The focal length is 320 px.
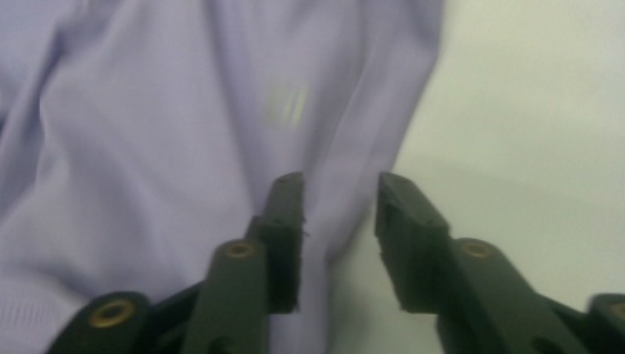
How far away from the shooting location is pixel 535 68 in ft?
0.479

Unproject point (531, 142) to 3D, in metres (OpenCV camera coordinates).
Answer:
(0.097, -0.015, 0.140)

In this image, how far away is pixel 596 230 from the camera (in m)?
0.129

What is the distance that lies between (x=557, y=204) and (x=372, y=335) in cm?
9.6

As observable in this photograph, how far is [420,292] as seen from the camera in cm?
7.5

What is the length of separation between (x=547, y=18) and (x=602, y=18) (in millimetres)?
21

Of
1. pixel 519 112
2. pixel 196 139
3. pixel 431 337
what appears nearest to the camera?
pixel 431 337

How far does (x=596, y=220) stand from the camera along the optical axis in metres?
0.130

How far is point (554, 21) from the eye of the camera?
148 millimetres

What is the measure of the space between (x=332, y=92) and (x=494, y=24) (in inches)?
3.32

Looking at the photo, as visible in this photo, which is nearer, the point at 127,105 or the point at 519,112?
the point at 519,112

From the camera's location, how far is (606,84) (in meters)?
0.139

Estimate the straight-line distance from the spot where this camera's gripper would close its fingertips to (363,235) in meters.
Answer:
0.031

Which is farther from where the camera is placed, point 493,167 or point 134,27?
point 134,27

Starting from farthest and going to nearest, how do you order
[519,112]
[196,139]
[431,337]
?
[196,139], [519,112], [431,337]

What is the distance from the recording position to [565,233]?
131 mm

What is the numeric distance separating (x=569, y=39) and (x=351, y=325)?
0.526 feet

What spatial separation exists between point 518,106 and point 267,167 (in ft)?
0.388

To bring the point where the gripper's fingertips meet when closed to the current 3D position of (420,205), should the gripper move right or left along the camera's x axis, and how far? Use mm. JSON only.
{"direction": "right", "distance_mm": 19}

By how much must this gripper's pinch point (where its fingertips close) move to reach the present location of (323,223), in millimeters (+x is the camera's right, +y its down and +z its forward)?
(-4, 13, 21)

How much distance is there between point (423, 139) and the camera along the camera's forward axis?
0.142 m

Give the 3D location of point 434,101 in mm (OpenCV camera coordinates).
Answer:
(56, -35, 146)

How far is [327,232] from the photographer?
5.19 inches

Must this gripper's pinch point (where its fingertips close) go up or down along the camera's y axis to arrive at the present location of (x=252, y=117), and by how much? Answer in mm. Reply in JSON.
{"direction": "up", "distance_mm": 37}

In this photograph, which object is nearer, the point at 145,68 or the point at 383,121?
the point at 383,121

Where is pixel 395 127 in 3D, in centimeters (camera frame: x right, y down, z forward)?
(3.8, -2.2, 14.5)
